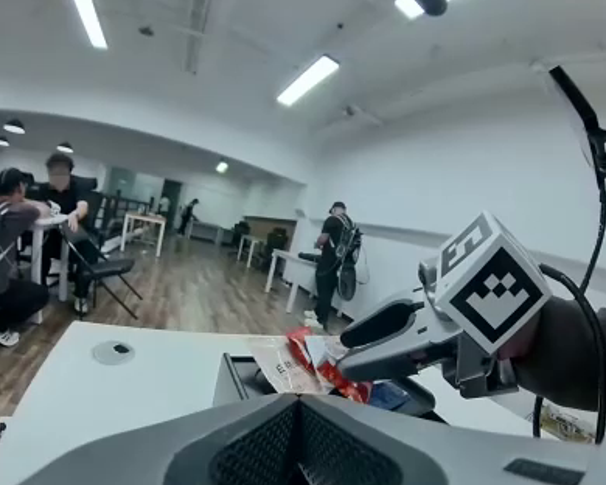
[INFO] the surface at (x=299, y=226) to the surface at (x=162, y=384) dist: 4.63 meters
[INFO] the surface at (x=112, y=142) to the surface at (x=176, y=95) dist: 2.14 meters
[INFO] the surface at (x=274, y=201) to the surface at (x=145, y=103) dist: 3.49 meters
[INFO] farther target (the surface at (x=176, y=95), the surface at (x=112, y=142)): the surface at (x=112, y=142)
